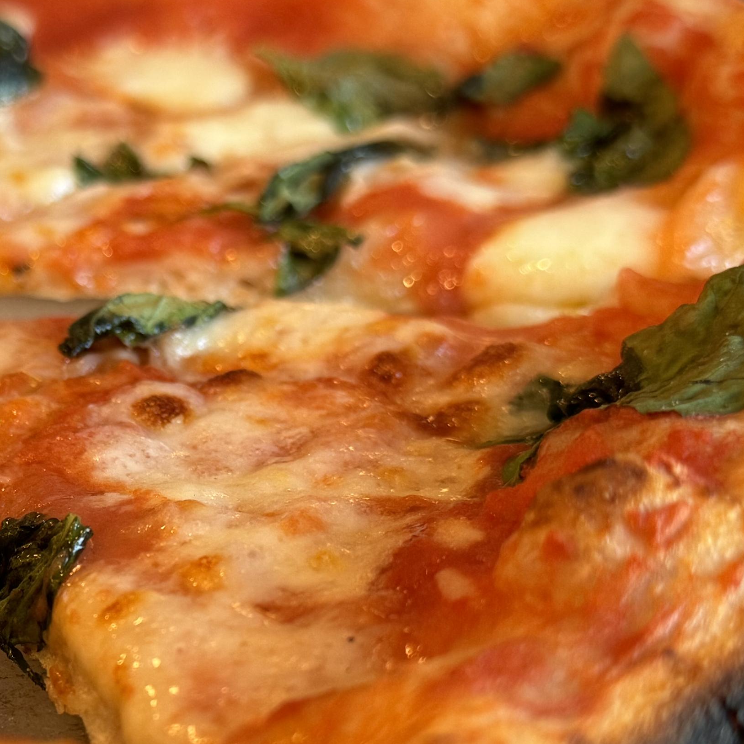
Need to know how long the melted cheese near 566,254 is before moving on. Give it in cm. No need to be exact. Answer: 3
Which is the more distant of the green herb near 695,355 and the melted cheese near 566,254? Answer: melted cheese
